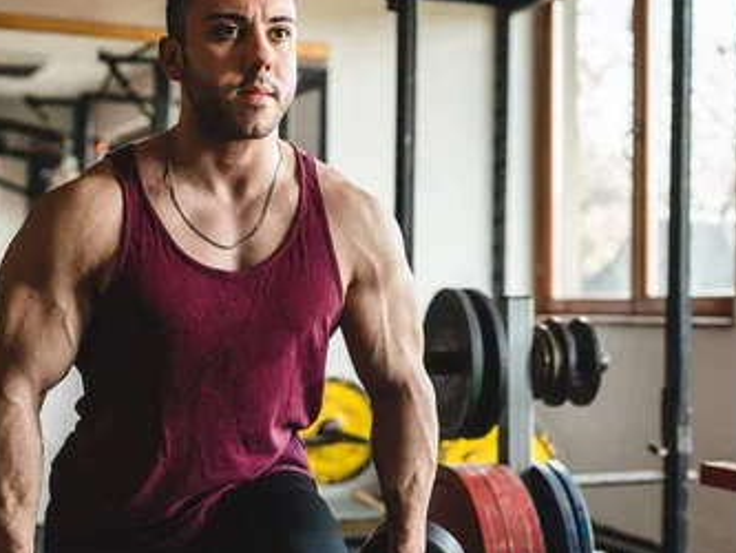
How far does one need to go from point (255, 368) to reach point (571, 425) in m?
3.15

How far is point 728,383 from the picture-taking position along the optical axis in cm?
359

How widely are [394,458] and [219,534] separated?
0.27 meters

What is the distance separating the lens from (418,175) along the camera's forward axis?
467cm

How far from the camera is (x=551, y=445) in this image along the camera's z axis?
3871mm

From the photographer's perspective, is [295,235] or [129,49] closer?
[295,235]

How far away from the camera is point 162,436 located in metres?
1.43

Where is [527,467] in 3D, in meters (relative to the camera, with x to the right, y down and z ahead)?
(0.36, 0.43, 2.59)

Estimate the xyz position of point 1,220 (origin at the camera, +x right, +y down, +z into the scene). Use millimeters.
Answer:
(-1354, -207, 4273)

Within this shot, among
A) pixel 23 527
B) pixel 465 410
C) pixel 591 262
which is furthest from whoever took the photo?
pixel 591 262

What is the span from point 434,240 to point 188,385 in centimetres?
337

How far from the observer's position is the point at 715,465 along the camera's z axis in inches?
79.8

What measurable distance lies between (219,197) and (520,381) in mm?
1256

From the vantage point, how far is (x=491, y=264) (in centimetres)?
472

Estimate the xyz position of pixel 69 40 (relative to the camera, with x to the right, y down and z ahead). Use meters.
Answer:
(-1.08, -0.85, 4.23)

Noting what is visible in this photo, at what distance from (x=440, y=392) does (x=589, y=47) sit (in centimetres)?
244

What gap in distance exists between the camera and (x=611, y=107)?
4434 mm

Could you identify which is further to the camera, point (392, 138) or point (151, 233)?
point (392, 138)

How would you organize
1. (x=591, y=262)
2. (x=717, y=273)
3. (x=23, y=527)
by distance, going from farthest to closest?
(x=591, y=262)
(x=717, y=273)
(x=23, y=527)

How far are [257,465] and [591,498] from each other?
311 cm

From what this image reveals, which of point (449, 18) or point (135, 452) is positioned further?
point (449, 18)

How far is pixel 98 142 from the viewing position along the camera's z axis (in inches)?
173

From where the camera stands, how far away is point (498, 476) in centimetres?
248
